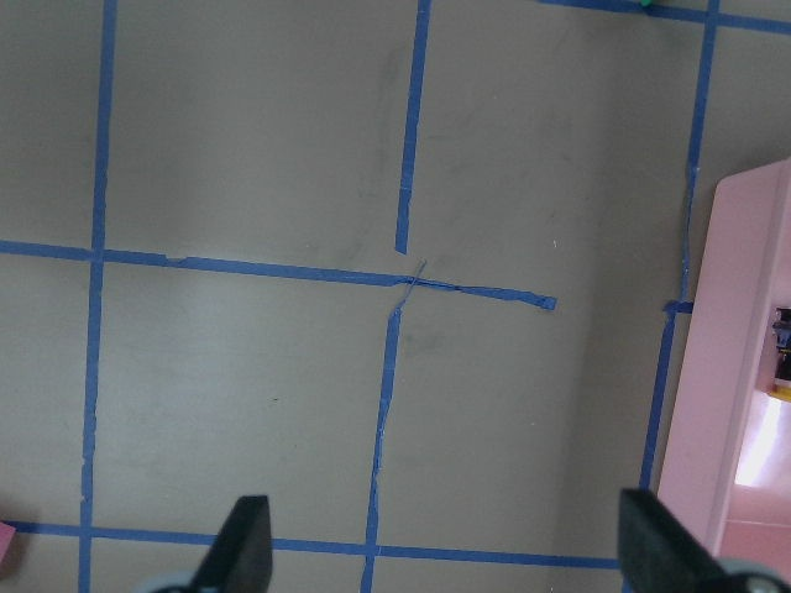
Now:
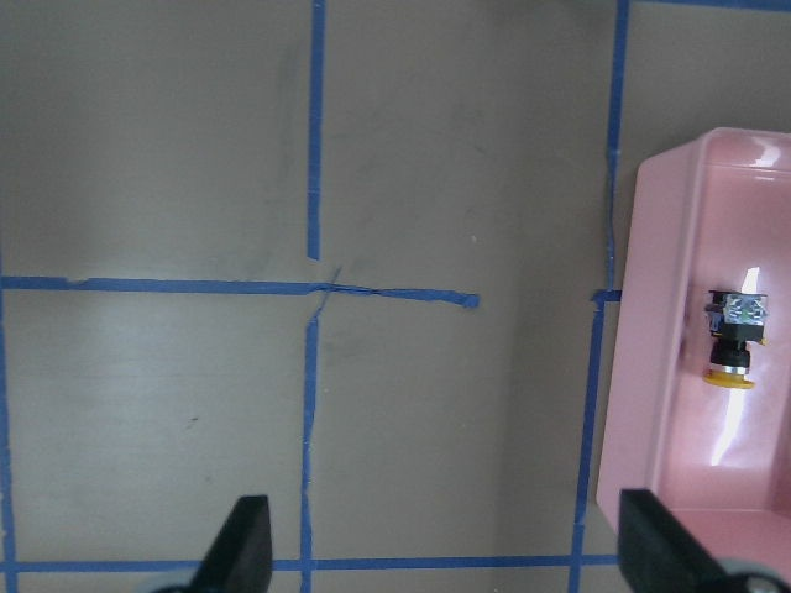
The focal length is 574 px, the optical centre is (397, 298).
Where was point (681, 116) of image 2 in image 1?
[760, 138]
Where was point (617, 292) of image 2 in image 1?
[689, 304]
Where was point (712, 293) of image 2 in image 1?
[780, 311]
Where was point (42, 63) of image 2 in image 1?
[163, 51]
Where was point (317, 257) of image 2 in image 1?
[404, 251]
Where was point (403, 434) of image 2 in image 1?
[473, 428]
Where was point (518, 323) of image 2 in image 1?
[591, 327]
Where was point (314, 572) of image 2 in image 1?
[377, 558]
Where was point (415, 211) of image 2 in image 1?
[501, 213]
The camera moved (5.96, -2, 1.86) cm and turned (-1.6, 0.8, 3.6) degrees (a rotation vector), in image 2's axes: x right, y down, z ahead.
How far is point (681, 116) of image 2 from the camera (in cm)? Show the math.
In image 1: (760, 138)
Lens distortion: small
Without the rotation = (760, 138) rotated by (1.6, -0.8, -3.6) degrees = (741, 100)
Disparity in x = 741 − 681 = 60 px
Pixels from centre = 741 − 397 = 344 px
Depth = (focal length × move right − pixels from centre × move ahead) ÷ disparity = (574 × 5.96 − 344 × 1.86) ÷ 60 = (3421.04 − 639.84) ÷ 60 = 2781.2 ÷ 60 = 46.4 cm
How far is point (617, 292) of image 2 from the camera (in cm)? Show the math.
In image 1: (689, 304)
Lens distortion: small
Without the rotation = (689, 304) rotated by (1.6, -0.8, -3.6) degrees = (678, 270)
Disparity in x = 678 − 617 = 61 px
Pixels from centre = 678 − 397 = 281 px
Depth = (focal length × move right − pixels from centre × move ahead) ÷ disparity = (574 × 5.96 − 281 × 1.86) ÷ 61 = (3421.04 − 522.66) ÷ 61 = 2898.38 ÷ 61 = 47.5 cm
